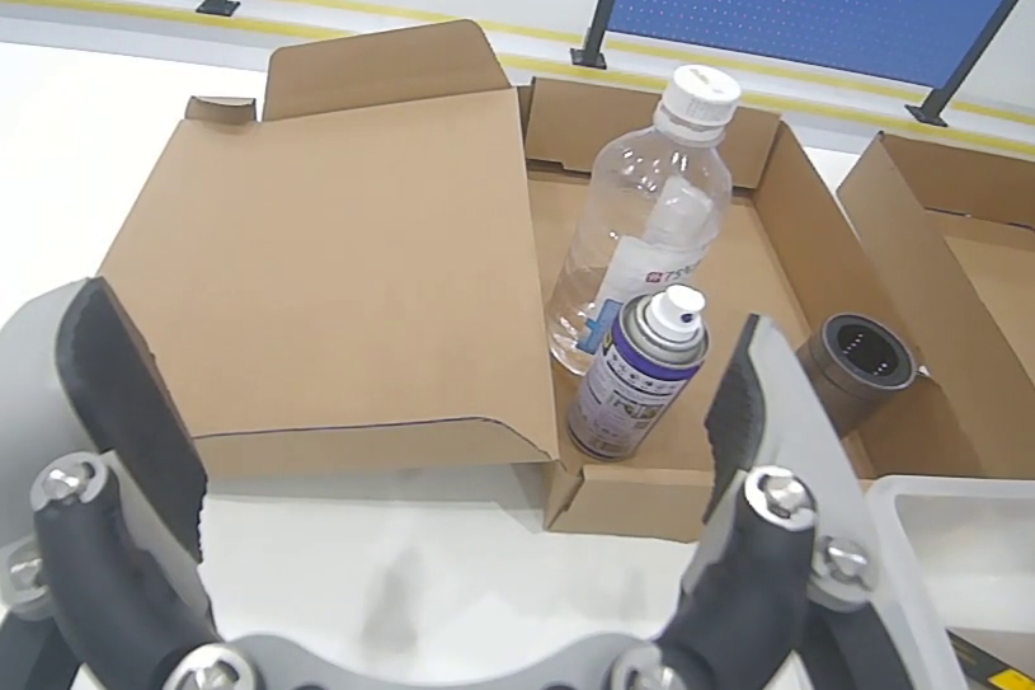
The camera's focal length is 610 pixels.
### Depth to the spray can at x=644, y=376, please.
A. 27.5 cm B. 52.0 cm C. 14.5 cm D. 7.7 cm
A

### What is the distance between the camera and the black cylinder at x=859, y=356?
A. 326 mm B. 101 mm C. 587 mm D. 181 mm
A

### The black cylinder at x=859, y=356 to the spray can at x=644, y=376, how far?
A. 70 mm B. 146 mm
B

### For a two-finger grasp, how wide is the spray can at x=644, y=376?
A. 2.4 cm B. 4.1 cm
B

